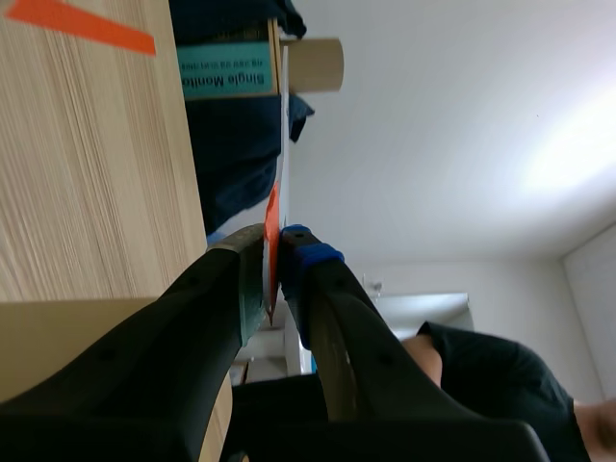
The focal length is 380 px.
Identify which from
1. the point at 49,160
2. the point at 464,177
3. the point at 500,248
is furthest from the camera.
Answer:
the point at 500,248

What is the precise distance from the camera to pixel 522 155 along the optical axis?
4.908 ft

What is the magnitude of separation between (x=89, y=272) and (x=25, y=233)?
0.203 feet

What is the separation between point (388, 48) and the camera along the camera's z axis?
1.084 metres

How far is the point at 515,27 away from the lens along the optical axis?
1019 mm

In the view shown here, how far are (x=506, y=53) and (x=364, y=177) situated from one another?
2.406 feet

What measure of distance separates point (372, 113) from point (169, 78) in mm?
1002

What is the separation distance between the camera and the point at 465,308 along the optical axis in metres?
2.517

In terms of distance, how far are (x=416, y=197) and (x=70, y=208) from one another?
169.5cm

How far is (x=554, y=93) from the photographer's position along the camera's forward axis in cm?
121.6

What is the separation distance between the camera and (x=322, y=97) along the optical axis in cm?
125.4

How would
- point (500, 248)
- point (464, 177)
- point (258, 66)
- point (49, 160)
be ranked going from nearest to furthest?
point (49, 160) < point (258, 66) < point (464, 177) < point (500, 248)

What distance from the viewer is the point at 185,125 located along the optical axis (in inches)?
17.74

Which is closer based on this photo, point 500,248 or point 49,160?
point 49,160

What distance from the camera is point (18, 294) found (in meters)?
0.205

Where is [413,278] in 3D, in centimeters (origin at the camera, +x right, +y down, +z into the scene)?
(67.4, 33.9, 255.7)

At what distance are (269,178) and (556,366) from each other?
96.83 inches

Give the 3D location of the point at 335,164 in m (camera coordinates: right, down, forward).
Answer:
(0.090, -0.271, 1.585)

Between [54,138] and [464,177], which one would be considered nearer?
[54,138]

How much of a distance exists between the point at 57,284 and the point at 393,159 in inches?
56.39

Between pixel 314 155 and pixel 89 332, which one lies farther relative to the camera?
pixel 314 155

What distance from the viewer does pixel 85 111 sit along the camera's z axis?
0.267m

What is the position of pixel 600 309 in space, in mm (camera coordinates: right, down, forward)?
(1667, 471, 2164)
